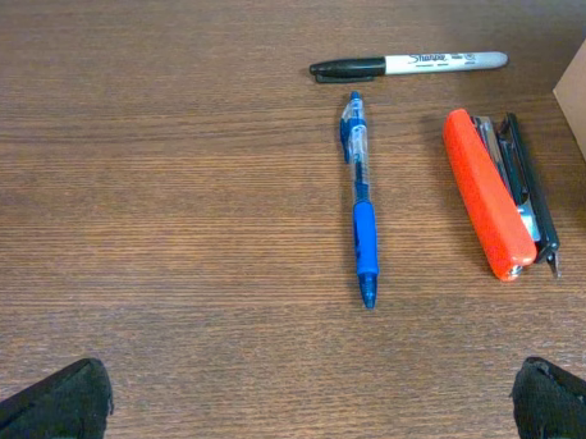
Prompt: To list the blue pen at <355, 126> after the orange stapler at <490, 161> when naming things across the image from one edge to the other, which edge, left or right, do you begin at?
(A) left (B) right
Response: B

Prompt: After a quarter turn counterclockwise, is the orange stapler at <490, 161> below or above the blue pen at <355, 126>?
(A) below (B) above
Response: B

